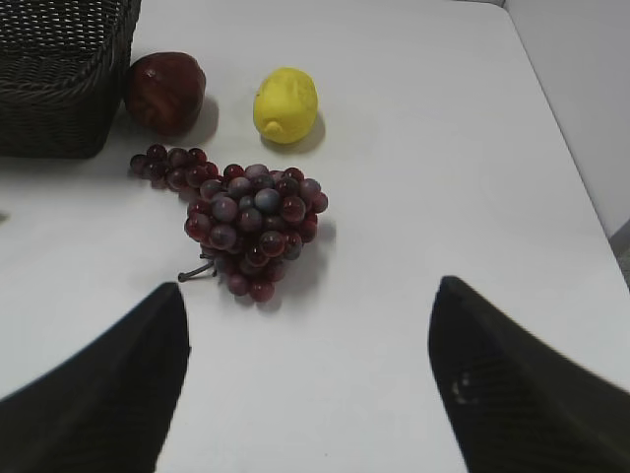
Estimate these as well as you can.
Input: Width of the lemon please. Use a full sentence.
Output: Side to side, the width of the lemon is about 2.4 in.
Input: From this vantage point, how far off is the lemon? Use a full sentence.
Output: The lemon lies at roughly 17.4 in from the camera.
